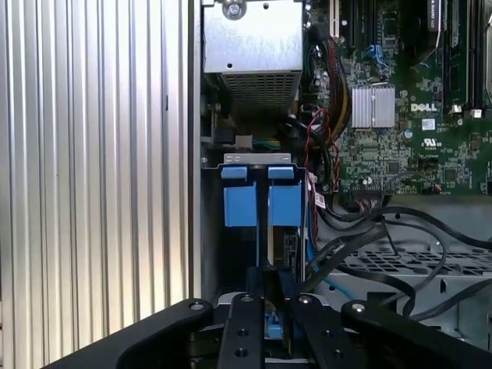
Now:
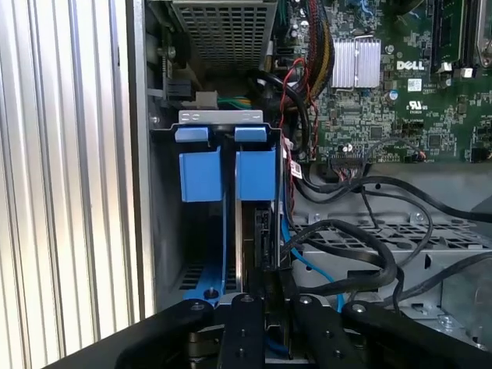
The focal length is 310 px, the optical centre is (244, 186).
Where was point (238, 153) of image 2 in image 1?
[270, 187]
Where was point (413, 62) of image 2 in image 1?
[426, 105]
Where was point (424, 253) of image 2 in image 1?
[439, 278]
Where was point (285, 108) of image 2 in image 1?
[310, 148]
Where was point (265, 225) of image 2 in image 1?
[292, 246]
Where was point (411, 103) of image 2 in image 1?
[425, 140]
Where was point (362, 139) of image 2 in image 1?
[380, 172]
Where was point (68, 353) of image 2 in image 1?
hidden
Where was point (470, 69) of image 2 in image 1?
[479, 111]
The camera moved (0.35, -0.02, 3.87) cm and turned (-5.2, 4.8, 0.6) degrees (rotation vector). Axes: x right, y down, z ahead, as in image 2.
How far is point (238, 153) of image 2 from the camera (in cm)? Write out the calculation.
In image 1: (270, 187)
Lens distortion: small
Corrected for the turn = (270, 187) rotated by (5.2, -4.8, -0.6) degrees = (244, 159)
Disparity in x = 244 - 238 = 6 px, too small to triangulate
Depth ≈ 16.2 cm
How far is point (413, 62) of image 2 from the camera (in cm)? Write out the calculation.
In image 1: (426, 105)
Lens distortion: small
Corrected for the turn = (426, 105) rotated by (5.2, -4.8, -0.6) degrees = (396, 77)
Disparity in x = 396 - 413 = -17 px
Pixels from centre = 396 - 244 = 152 px
Depth = (focal length * move right - pixels from centre * move ahead) / disparity = (310 * 0.35 - 152 * 3.87) / (-17) = (108.5 - 588.24) / (-17) = -479.74 / (-17) = 28.2 cm
